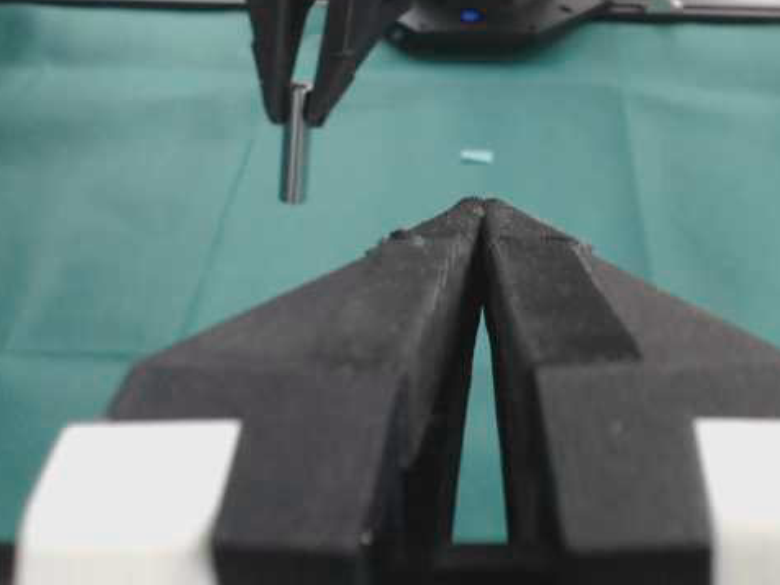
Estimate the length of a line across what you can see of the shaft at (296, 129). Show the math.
Actual size ~ 4.1 cm
Endpoints: (292, 204), (299, 83)
Size in pixels = sqrt((299 - 292)**2 + (204 - 83)**2) = 121 px
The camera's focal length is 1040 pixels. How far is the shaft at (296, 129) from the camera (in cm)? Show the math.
Depth = focal length * actual size / size in pixels = 1040 * 4.1 / 121 = 35.2 cm
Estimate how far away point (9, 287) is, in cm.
50.7
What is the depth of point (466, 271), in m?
0.103
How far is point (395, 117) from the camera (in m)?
0.646
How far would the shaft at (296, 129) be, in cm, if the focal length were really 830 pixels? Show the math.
Depth = focal length * actual size / size in pixels = 830 * 4.1 / 121 = 28.1 cm
